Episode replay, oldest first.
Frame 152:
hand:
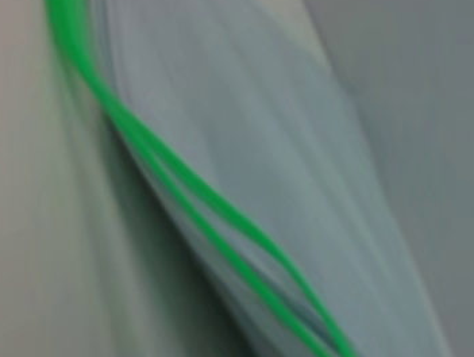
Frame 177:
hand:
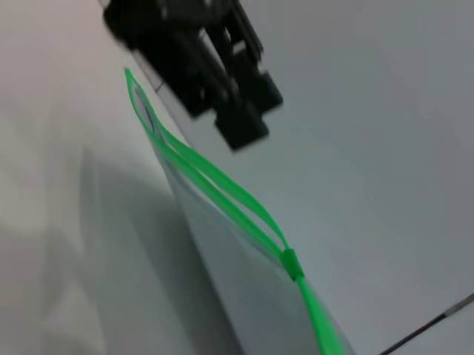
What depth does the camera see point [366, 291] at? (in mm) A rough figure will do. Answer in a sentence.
It's roughly 431 mm from the lens.
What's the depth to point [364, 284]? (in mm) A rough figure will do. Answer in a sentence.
I'd estimate 433 mm.
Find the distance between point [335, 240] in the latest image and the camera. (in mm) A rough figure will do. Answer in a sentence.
It's about 452 mm away.
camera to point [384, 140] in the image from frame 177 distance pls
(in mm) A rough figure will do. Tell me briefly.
Around 433 mm.
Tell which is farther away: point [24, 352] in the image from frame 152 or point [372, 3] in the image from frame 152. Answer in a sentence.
It's point [372, 3] in the image from frame 152.
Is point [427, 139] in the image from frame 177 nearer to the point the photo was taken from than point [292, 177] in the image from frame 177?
Yes.
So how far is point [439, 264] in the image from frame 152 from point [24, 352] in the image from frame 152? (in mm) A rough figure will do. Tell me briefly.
Somewhere around 307 mm.
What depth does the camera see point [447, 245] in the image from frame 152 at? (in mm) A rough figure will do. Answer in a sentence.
That's 435 mm.
